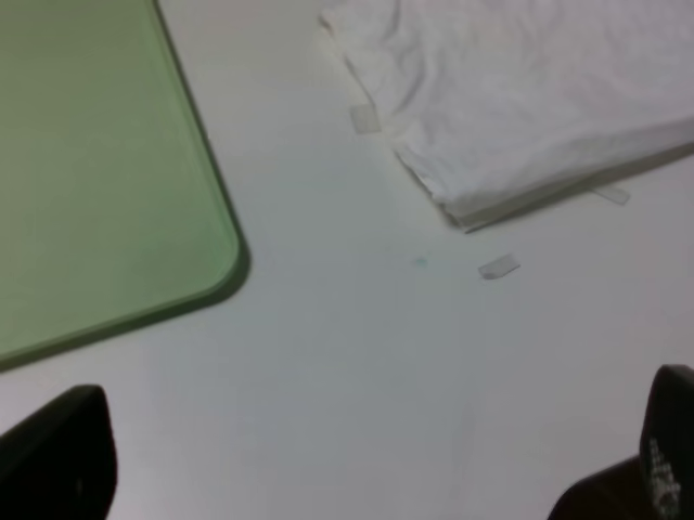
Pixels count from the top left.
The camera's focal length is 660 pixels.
If I'm looking through this camera, how far away is the spot at (171, 52)? Tell me briefly.
Answer:
53.8cm or so.
what is distance of the spot at (563, 172) to the camera
Tell me briefly.
Answer:
Maybe 45.9cm.
How far does the camera sit from the spot at (448, 183)? Tell me briefly.
Answer:
The camera is 44.9cm from the spot at (448, 183).
Please tell me the depth of the spot at (123, 38) as seen from the camera. Tell me briefly.
Answer:
The depth is 53.9cm.
depth of the spot at (262, 135)
Tell me briefly.
Answer:
About 49.8cm.
Length of the straight line joining the spot at (262, 135) and the spot at (326, 51)? Tell me briefly.
Answer:
That's roughly 10.3cm.
In three-dimensional space, how far apart are the spot at (563, 172) and the spot at (448, 183)? Tell me briefly.
Answer:
It's about 8.2cm.
